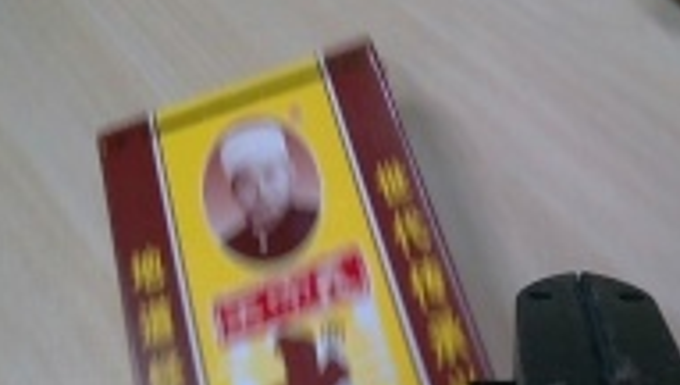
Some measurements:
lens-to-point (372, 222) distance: 13.8 centimetres.
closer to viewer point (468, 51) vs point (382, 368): Point (382, 368).
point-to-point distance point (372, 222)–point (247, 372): 3.3 centimetres.
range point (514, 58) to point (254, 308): 8.7 centimetres.
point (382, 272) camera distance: 13.3 centimetres.
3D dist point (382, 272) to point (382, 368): 1.7 centimetres.
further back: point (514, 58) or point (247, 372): Point (514, 58).
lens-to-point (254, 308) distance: 13.6 centimetres.
